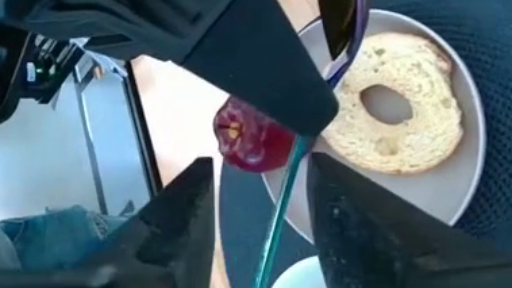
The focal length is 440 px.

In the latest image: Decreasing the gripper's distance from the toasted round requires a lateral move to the right.
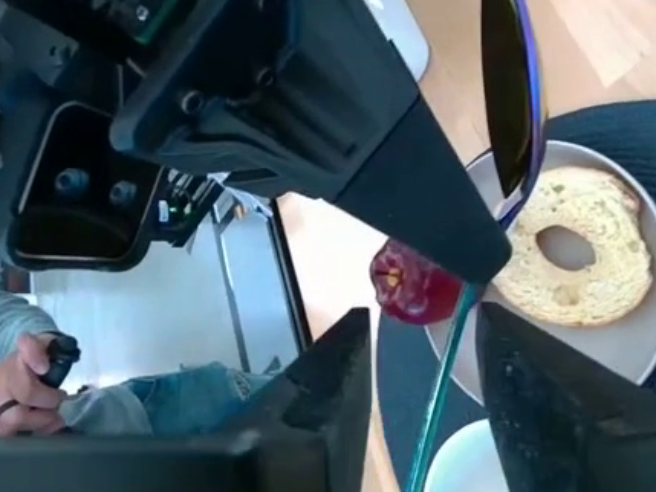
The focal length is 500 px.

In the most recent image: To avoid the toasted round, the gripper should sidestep left.
